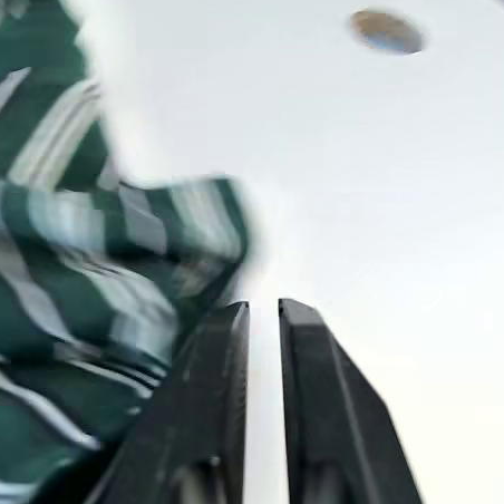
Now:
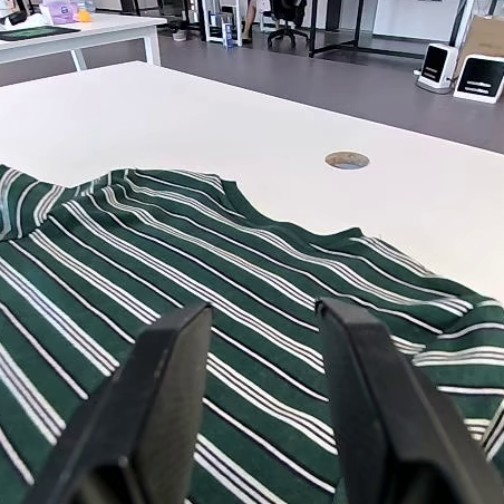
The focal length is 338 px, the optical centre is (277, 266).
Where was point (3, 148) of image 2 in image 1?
out of view
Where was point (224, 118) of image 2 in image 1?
out of view
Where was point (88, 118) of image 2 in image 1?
out of view
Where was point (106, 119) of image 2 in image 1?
out of view
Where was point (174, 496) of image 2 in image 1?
on the gripper
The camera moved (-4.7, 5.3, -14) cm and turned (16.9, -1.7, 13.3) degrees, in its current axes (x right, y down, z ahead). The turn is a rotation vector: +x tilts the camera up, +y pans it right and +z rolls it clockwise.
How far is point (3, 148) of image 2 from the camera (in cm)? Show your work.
Match in image 1: out of view, so can't triangulate
Estimated depth: about 44.1 cm
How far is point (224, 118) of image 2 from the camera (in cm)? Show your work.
Match in image 1: out of view, so can't triangulate
Estimated depth: about 50.0 cm
